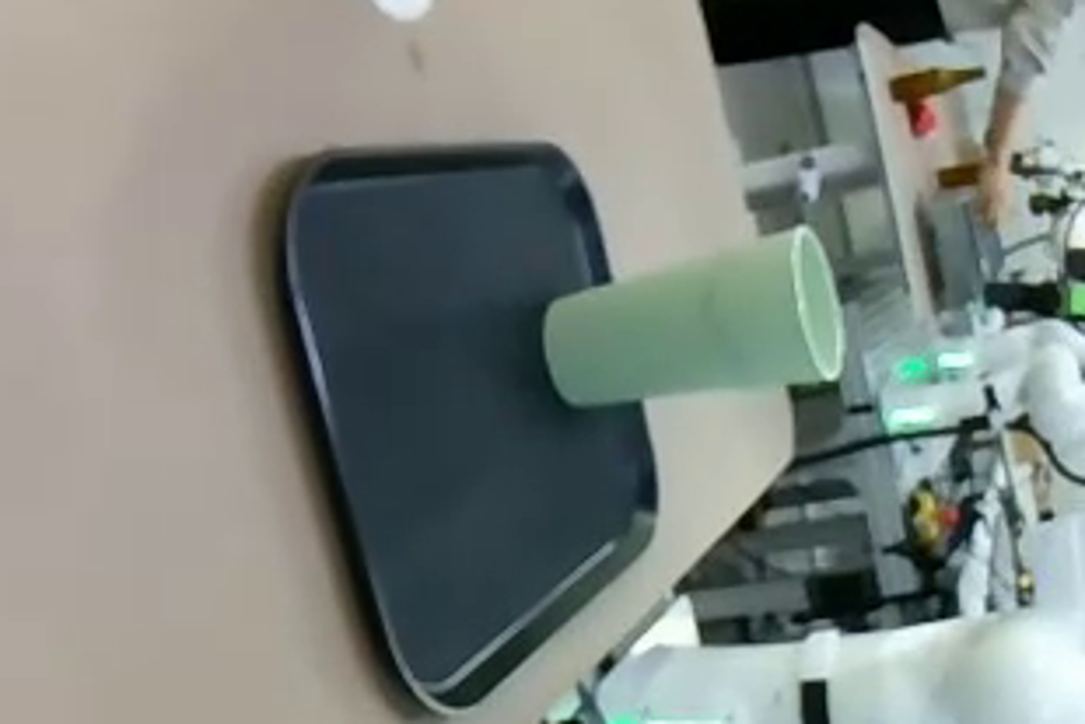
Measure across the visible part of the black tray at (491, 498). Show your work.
Physical size ≈ 26.1 cm
Edge pixels: (414, 152), (533, 649)
Size in pixels = √((533 - 414)² + (649 - 152)²) = 511 px
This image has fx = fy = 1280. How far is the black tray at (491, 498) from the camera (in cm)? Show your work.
Distance = focal length × physical size / size in pixels = 1280 × 26.1 / 511 = 65.4 cm
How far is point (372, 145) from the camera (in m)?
0.597
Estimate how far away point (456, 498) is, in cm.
62.1
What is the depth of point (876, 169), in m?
2.427
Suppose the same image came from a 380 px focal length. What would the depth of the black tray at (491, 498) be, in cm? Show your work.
Distance = focal length × physical size / size in pixels = 380 × 26.1 / 511 = 19.4 cm
